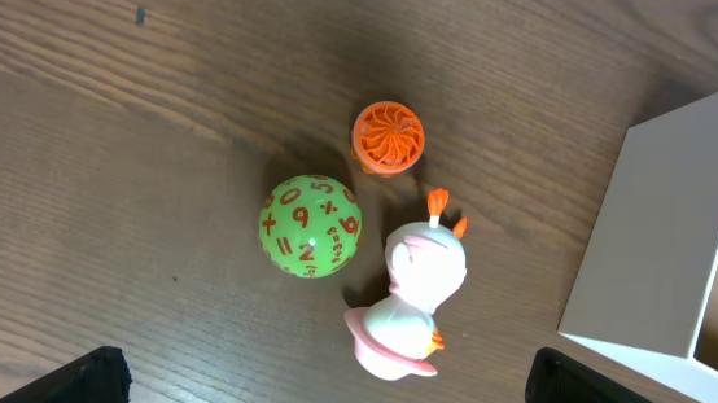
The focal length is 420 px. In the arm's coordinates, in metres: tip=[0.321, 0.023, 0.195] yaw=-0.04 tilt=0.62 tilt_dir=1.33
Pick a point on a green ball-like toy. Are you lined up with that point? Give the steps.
Green ball-like toy: at (310, 214)
Going straight down, the gripper lands at: (275, 312)
Gap right in the picture ≈ 0.016 m
Gap up in the picture ≈ 0.059 m
Picture right, in the arm's axes = (cos(yaw), sin(yaw)) = (cos(-0.04), sin(-0.04)) = (0.999, -0.040)
Picture up, in the arm's axes = (-sin(yaw), cos(yaw)) = (0.040, 0.999)
Move = gap right × picture right + gap up × picture up = 0.016 × (0.999, -0.040) + 0.059 × (0.040, 0.999) = (0.018, 0.058) m
New position = tip + move = (0.321, 0.023) + (0.018, 0.058) = (0.339, 0.081) m
Distance to move = √(0.018² + 0.058²) = 0.061 m
Lined up (within 0.02 m)? 0.061 ≥ 0.02, so no
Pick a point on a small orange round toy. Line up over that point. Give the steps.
Small orange round toy: at (388, 131)
Going straight down, the gripper lands at: (275, 312)
Gap right in the picture ≈ 0.074 m
Gap up in the picture ≈ 0.127 m
Picture right, in the arm's axes = (cos(yaw), sin(yaw)) = (cos(-0.04), sin(-0.04)) = (0.999, -0.040)
Picture up, in the arm's axes = (-sin(yaw), cos(yaw)) = (0.040, 0.999)
Move = gap right × picture right + gap up × picture up = 0.074 × (0.999, -0.040) + 0.127 × (0.040, 0.999) = (0.079, 0.124) m
New position = tip + move = (0.321, 0.023) + (0.079, 0.124) = (0.400, 0.147) m
Distance to move = √(0.079² + 0.124²) = 0.147 m
Lined up already (within 0.02 m)? 0.147 ≥ 0.02, so no
